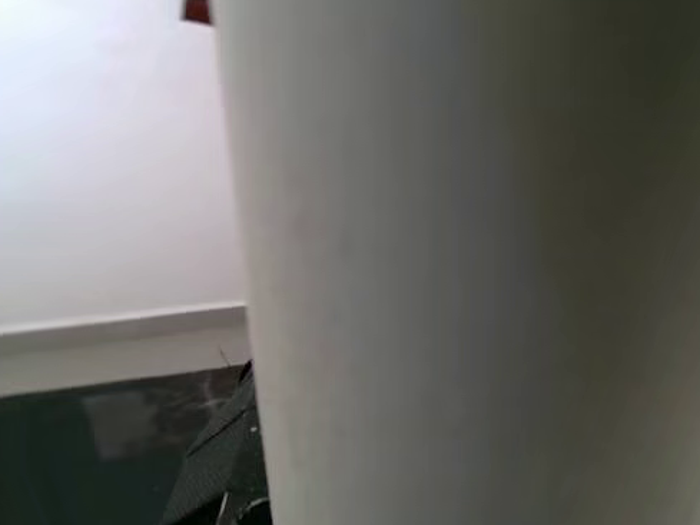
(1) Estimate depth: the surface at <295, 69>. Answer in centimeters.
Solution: The surface at <295, 69> sits about 4.2 cm away.
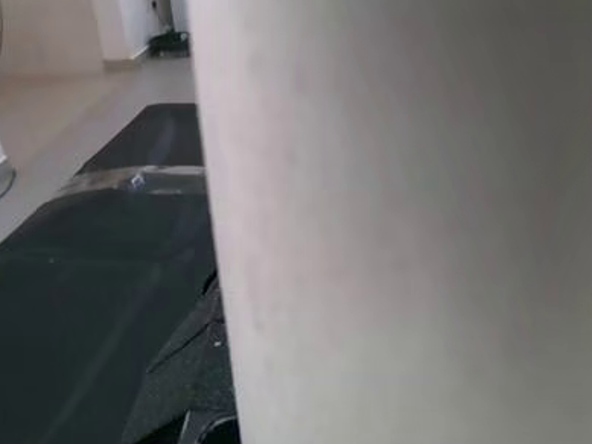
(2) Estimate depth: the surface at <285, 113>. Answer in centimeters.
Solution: The surface at <285, 113> sits about 4.8 cm away.
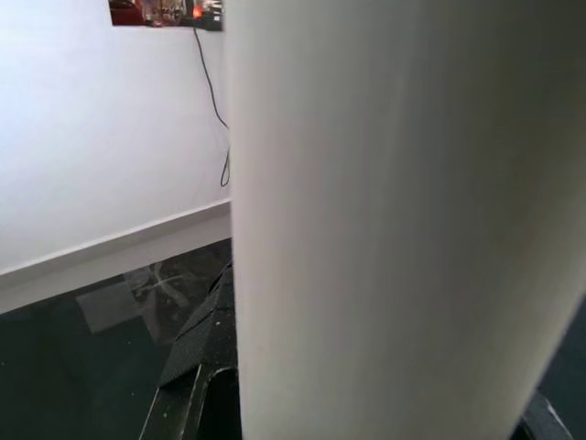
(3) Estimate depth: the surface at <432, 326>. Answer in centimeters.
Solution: The surface at <432, 326> sits about 4.8 cm away.
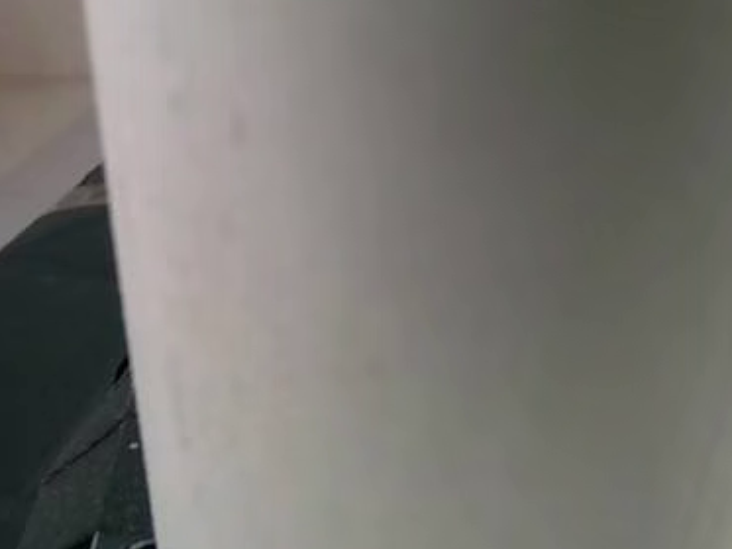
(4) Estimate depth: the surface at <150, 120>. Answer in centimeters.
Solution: The surface at <150, 120> sits about 4.6 cm away.
